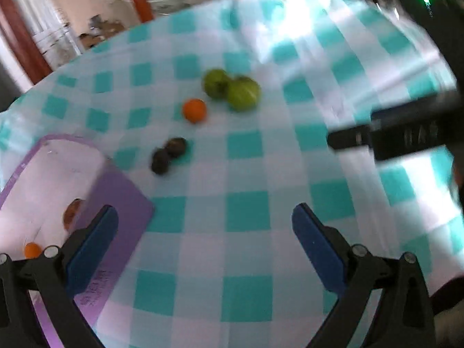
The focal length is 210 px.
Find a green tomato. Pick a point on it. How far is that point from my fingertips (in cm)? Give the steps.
Where the fingertips would meet: pixel (205, 203), depth: about 13.1 cm
Green tomato: pixel (244, 90), depth: about 35.9 cm
Forward = object depth - fingertip depth = 35.9 - 13.1 = 22.8 cm
Right of the fingertips: about 6.7 cm
Down from the fingertips: about -13.5 cm
Straight-line distance = sqrt(forward^2 + right^2 + down^2) = sqrt(22.8^2 + 6.7^2 + (-13.5)^2) = 27.3 cm
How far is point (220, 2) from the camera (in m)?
0.42
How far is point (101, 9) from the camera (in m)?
3.32
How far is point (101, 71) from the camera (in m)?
0.49
